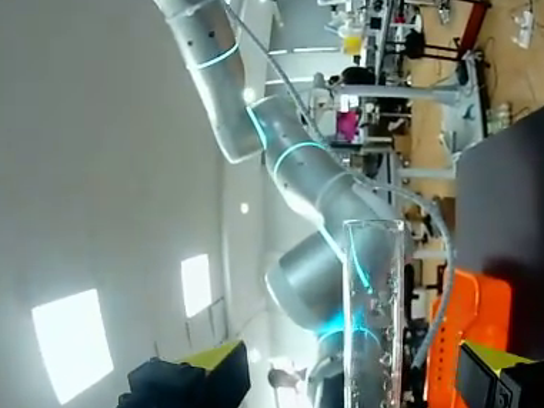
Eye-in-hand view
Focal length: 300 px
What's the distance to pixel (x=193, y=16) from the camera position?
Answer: About 0.41m
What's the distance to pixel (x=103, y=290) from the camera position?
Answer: About 1.90m
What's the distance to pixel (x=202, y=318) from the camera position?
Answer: About 3.27m
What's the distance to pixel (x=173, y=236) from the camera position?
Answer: About 2.92m
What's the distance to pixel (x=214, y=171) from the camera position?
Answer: About 3.94m
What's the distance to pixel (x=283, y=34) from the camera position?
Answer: About 5.36m
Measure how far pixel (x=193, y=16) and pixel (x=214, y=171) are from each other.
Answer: About 3.59m
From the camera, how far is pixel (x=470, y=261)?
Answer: About 0.49m
